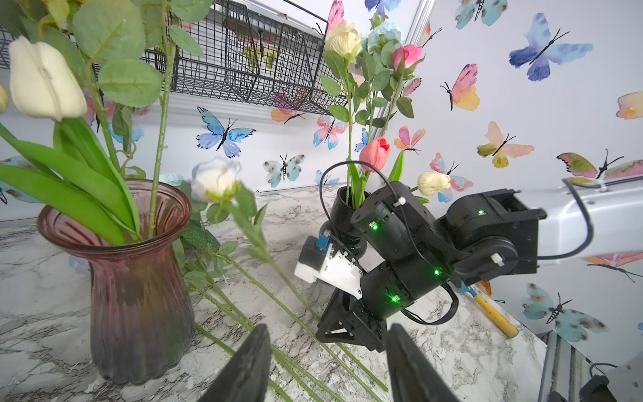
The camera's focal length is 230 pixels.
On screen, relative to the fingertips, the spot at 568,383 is lower.
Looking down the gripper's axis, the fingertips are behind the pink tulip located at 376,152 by 21 cm.
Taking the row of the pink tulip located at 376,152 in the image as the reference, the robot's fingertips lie below it.
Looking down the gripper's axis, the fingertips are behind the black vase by 30 cm.
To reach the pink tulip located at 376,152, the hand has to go right.
